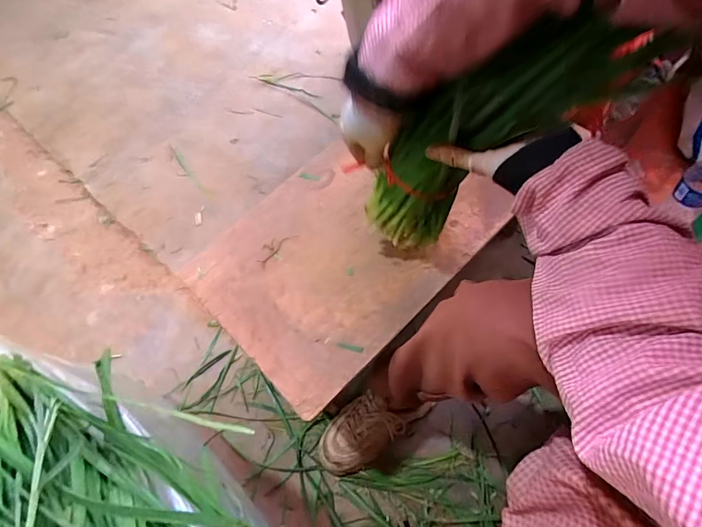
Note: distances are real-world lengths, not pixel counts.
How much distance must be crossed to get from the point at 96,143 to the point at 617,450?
1260 mm

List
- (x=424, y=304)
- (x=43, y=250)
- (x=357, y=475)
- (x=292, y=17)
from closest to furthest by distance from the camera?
1. (x=424, y=304)
2. (x=357, y=475)
3. (x=43, y=250)
4. (x=292, y=17)

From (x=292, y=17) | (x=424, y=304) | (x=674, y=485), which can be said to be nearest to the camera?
(x=674, y=485)

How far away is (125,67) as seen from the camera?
3.814 ft

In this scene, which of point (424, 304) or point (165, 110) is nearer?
point (424, 304)

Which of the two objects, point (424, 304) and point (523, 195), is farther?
point (424, 304)

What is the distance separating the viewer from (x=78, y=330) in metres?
0.80

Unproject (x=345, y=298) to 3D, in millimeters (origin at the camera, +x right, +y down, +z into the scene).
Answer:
(-7, 46, 518)

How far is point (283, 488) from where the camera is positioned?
0.66m

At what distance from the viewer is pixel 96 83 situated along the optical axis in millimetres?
1156

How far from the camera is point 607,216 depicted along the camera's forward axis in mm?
293

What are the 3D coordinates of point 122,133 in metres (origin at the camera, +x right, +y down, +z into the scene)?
(-0.620, -0.352, 1.064)

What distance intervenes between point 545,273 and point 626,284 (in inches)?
2.66

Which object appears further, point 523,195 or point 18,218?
point 18,218

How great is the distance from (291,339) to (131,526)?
0.827ft

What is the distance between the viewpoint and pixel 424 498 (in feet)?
2.13

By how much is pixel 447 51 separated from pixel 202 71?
103.4 centimetres

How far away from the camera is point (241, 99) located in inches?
42.65

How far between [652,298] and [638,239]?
1.78 inches

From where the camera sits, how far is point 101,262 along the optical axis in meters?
0.90

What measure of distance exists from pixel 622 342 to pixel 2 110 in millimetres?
1506

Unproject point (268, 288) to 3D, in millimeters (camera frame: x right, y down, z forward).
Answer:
(-112, 35, 536)

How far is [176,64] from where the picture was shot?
3.767ft
